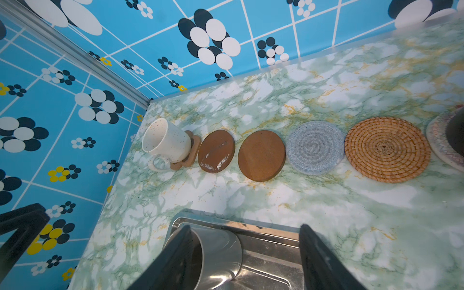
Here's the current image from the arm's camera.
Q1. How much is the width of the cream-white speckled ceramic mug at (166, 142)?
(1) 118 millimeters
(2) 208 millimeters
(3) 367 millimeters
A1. 1

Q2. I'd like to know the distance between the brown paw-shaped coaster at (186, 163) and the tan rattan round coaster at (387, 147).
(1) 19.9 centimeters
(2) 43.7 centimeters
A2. 2

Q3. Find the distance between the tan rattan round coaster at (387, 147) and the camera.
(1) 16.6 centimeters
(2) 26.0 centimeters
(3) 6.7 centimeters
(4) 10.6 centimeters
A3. 2

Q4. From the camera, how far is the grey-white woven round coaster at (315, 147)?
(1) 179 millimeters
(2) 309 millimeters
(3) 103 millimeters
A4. 2

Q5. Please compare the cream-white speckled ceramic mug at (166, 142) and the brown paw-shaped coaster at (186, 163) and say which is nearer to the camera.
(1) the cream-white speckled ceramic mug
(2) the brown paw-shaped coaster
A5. 1

